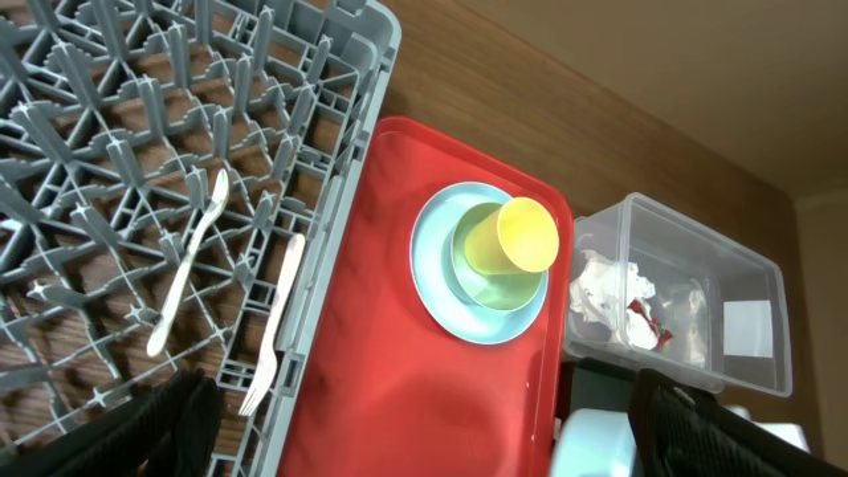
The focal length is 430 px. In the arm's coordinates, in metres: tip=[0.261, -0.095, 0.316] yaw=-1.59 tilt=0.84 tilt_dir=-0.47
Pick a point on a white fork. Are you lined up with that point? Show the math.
White fork: at (266, 369)
Where the gripper would land if lowered straight down: (265, 367)
Gap right in the picture ≈ 0.002 m
Gap up in the picture ≈ -0.001 m
Picture right, in the arm's axes = (cos(yaw), sin(yaw)) = (cos(-1.59), sin(-1.59)) = (-0.019, -1.000)
Picture up, in the arm's axes = (-sin(yaw), cos(yaw)) = (1.000, -0.019)
Move = gap right × picture right + gap up × picture up = 0.002 × (-0.019, -1.000) + (-0.001) × (1.000, -0.019) = (-0.001, -0.002) m
Target = tip + move = (0.261, -0.095) + (-0.001, -0.002) = (0.260, -0.097) m
Distance to move = √((-0.001)² + (-0.002)²) = 0.002 m
Lined up (within 0.02 m)? 0.002 < 0.02, so yes
